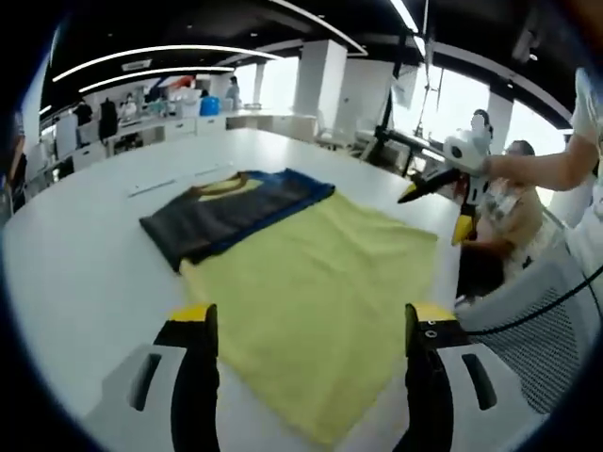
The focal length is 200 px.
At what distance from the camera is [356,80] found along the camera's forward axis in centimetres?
371.8

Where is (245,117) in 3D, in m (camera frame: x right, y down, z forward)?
(-0.876, -1.431, 2.344)

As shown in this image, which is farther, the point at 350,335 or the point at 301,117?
the point at 301,117

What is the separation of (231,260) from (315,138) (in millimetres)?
3440

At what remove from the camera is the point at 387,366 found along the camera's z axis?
0.137 metres

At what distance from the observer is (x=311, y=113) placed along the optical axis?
367.3cm

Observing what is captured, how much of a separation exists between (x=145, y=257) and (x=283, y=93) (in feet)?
17.611

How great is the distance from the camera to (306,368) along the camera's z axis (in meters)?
0.134

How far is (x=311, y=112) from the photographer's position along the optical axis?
3.668 meters

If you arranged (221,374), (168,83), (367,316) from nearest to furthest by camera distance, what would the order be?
(221,374), (367,316), (168,83)

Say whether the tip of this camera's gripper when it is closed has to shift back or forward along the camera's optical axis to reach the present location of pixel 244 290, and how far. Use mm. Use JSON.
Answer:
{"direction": "forward", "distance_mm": 69}

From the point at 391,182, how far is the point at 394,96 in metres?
0.474

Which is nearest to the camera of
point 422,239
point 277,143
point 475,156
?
point 475,156

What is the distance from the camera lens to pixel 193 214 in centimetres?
28.2

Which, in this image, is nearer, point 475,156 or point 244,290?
point 244,290

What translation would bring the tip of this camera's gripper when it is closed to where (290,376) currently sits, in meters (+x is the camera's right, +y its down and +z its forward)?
(-0.013, 0.074, 0.002)

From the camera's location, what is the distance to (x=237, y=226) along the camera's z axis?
0.905ft

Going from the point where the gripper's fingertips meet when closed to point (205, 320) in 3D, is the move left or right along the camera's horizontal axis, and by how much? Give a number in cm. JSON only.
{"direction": "left", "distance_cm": 4.9}

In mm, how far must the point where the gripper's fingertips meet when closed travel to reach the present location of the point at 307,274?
103

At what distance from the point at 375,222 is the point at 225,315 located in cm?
28.5

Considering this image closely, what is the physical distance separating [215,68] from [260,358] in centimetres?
688.8

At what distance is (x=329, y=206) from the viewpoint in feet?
1.218

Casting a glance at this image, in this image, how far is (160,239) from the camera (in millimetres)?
222

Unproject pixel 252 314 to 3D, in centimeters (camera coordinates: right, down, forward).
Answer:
(-5.5, 8.8, 17.1)

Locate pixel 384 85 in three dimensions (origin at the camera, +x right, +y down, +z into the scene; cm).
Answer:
(165.8, -304.8, 343.7)

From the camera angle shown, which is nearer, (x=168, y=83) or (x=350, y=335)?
(x=350, y=335)

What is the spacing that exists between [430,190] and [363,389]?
0.325m
